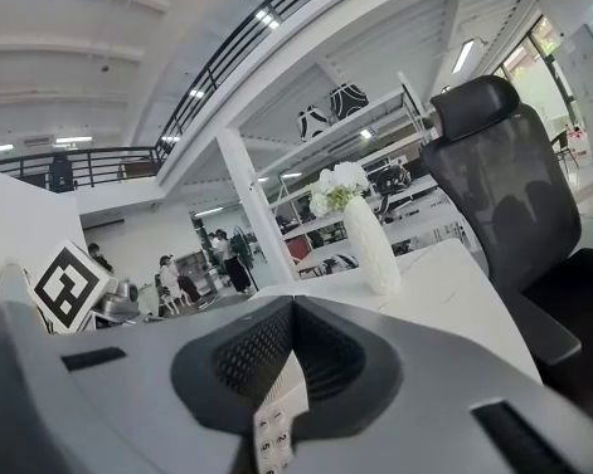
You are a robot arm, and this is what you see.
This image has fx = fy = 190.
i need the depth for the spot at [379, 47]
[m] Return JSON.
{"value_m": 1.606}

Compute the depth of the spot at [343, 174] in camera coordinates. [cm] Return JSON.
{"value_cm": 32.8}

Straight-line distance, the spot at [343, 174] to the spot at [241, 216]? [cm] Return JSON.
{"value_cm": 566.7}

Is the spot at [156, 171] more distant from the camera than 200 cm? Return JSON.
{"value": true}

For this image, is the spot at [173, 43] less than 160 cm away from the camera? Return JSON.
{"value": false}

